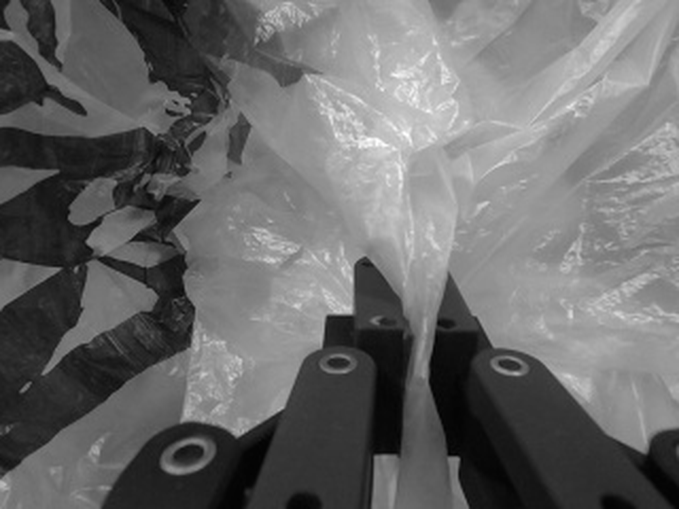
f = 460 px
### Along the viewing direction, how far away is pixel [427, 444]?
79 mm

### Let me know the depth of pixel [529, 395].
64 mm

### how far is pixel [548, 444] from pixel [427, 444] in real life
28 mm

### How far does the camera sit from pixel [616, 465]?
51 mm

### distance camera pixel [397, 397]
81 mm

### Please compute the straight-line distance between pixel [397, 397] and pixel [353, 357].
14 mm

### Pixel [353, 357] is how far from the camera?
73 mm

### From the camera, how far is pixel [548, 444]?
55 mm

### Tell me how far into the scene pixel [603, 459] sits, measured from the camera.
52 mm

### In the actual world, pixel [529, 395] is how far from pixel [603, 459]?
13 mm

